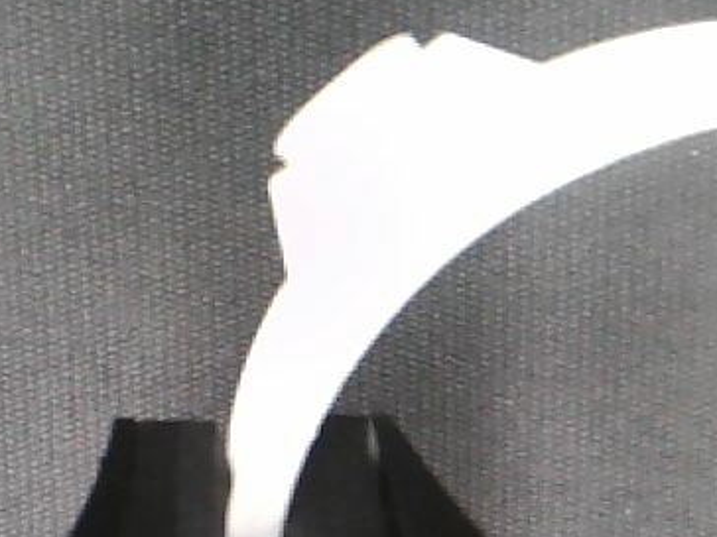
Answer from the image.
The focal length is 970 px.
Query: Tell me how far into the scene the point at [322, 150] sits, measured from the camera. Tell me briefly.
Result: I'd say 13.6 cm.
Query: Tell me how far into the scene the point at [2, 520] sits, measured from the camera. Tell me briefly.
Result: I'd say 19.3 cm.
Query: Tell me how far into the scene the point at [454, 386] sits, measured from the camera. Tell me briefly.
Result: I'd say 19.6 cm.
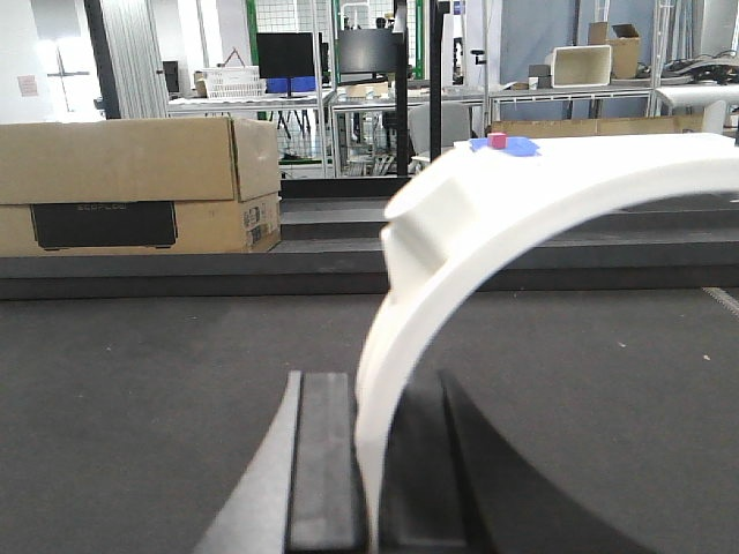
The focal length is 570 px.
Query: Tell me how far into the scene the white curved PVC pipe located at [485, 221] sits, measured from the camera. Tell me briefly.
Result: I'd say 8.1 cm.
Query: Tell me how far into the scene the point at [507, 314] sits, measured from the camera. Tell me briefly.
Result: I'd say 83.5 cm.
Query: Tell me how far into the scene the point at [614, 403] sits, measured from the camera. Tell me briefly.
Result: I'd say 62.9 cm.
